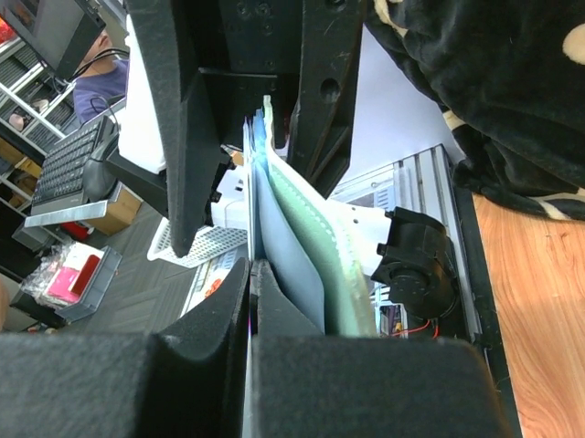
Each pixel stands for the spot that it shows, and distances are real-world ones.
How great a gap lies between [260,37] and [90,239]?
4.819m

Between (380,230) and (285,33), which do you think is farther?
(380,230)

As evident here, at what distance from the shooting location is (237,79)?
0.184 metres

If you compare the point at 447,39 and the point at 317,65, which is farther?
the point at 447,39

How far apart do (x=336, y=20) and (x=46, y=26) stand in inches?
23.12

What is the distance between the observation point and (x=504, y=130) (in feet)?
1.521

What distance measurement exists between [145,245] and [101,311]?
656 millimetres

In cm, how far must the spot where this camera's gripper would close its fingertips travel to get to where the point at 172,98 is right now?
8.1

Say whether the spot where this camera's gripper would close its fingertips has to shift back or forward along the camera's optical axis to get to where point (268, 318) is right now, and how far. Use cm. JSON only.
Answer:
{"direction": "back", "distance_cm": 6.1}

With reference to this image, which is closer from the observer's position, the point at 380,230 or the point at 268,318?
the point at 268,318

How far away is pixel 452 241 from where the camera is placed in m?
0.564

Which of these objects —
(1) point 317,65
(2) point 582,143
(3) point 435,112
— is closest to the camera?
(1) point 317,65

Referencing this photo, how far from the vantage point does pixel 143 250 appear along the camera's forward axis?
339.0 cm

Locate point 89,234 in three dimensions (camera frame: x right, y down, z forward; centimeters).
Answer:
(-237.2, 18.6, 443.8)

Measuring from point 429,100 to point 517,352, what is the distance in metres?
0.400

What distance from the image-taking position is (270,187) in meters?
0.129

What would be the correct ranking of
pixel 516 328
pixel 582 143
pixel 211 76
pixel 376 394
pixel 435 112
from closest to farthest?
pixel 376 394 < pixel 211 76 < pixel 582 143 < pixel 516 328 < pixel 435 112

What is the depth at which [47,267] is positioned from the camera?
3386 millimetres

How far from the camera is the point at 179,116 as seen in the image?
6.55 inches

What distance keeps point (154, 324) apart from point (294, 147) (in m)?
2.597

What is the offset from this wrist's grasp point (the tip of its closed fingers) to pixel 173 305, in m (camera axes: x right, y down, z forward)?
(-0.754, 0.536, 2.338)

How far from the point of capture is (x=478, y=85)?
44.9 cm

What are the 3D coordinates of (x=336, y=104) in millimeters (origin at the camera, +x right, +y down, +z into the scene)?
(18, -47, 160)

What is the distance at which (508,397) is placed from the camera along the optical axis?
407mm

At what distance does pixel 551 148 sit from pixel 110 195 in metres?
0.520

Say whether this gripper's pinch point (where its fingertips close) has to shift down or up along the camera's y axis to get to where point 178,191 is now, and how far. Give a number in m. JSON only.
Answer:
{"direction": "up", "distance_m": 0.031}

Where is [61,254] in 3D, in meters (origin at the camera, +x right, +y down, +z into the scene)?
(-2.098, 0.320, 3.440)
